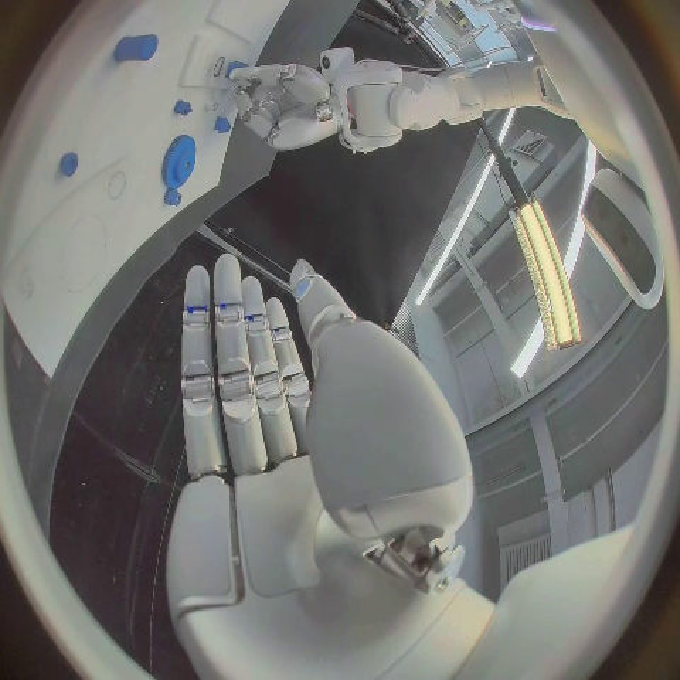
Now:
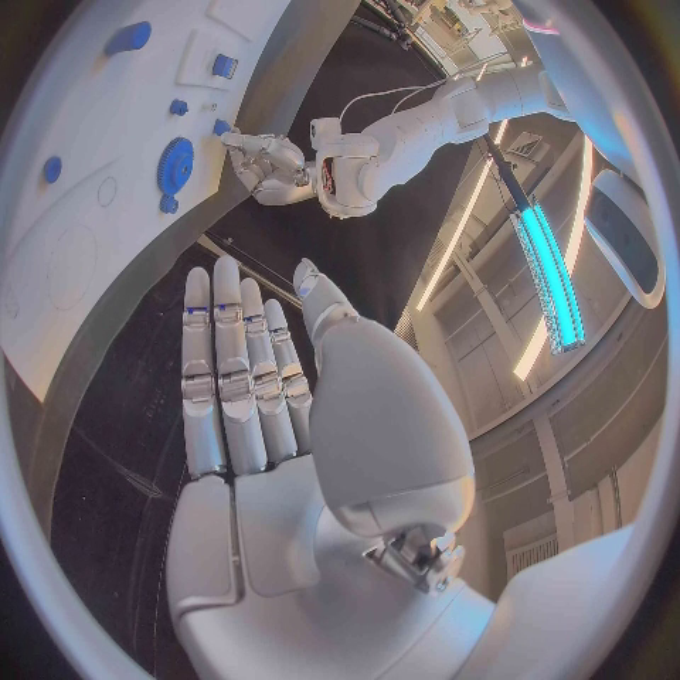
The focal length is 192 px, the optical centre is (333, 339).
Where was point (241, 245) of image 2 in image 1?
[242, 236]
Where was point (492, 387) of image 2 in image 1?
[489, 384]
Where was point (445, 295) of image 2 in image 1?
[445, 290]
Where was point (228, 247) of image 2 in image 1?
[229, 237]
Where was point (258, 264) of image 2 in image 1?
[260, 255]
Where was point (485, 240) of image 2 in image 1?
[486, 236]
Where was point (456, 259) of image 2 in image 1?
[457, 255]
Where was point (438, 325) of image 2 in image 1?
[437, 319]
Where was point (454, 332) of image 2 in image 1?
[453, 327]
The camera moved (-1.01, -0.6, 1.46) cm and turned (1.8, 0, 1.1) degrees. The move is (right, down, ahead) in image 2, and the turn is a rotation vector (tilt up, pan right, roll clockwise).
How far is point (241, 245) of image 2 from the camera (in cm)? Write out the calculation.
In image 1: (242, 236)
Lens distortion: too large to triangulate
Depth by eye ≈ 94.2 cm
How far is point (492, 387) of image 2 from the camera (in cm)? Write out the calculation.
In image 1: (489, 384)
Lens distortion: too large to triangulate
Depth by eye ≈ 195.7 cm
